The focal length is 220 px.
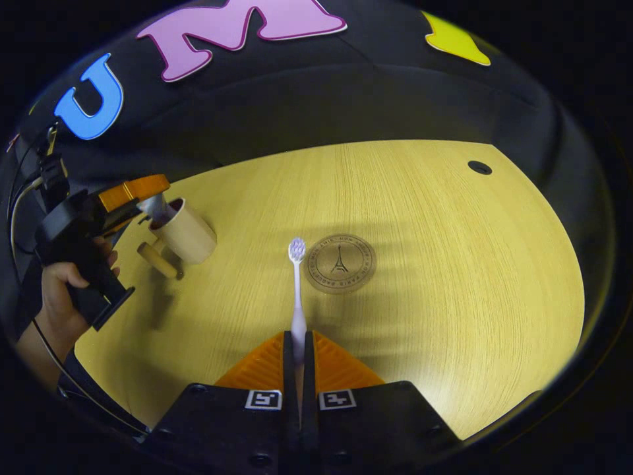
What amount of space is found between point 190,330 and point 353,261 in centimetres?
23.7

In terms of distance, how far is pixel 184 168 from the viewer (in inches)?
20.45

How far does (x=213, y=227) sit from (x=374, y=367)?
1.164 ft

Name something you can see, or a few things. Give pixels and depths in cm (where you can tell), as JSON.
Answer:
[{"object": "white toothbrush", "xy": [297, 290]}, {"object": "cup", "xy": [190, 232], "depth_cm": 26.6}, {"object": "wooden desktop", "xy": [447, 251], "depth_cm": 22.5}, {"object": "round coaster", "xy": [340, 263], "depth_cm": 24.9}]

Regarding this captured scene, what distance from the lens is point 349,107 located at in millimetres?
358

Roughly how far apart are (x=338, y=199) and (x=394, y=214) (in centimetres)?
9.3

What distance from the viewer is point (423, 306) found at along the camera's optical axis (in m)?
0.190

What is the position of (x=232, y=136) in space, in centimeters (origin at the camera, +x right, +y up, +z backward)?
(-19.1, 27.8, -42.6)

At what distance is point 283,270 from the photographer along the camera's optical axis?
261 millimetres

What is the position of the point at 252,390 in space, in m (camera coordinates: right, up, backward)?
(-0.023, -0.070, -0.061)

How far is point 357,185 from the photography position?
0.341 metres

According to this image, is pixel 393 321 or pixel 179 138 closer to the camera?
pixel 393 321

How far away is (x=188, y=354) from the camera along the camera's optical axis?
19.7 cm

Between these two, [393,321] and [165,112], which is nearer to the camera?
[393,321]

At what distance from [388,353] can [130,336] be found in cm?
39.9

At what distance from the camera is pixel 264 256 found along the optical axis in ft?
0.926

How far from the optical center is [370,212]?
11.56 inches

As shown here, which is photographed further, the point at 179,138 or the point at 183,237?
the point at 179,138
